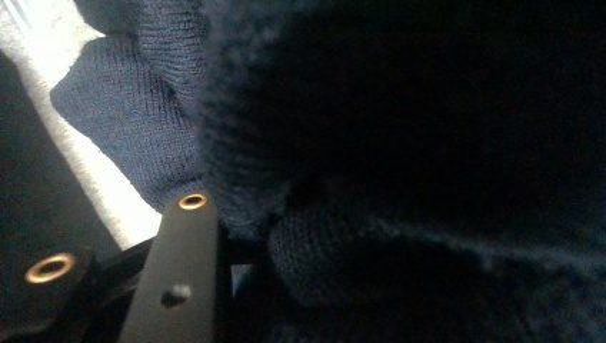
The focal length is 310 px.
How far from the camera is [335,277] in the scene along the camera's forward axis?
5.8 centimetres

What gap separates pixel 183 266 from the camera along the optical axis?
6.6 cm

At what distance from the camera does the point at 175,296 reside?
62mm
